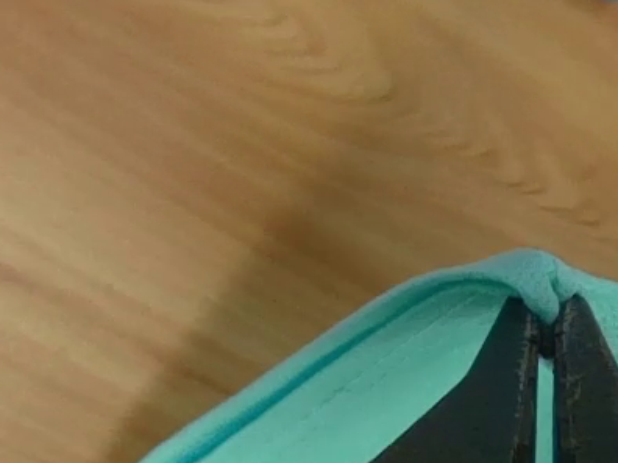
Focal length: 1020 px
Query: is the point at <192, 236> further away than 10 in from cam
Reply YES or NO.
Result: YES.
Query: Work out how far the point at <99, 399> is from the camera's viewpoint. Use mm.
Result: 378 mm.
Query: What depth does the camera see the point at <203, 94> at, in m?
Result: 0.378 m.
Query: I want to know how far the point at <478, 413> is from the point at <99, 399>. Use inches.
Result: 11.6 in.
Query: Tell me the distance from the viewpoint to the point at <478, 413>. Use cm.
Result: 9.9 cm.
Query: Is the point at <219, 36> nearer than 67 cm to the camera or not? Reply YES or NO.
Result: YES.
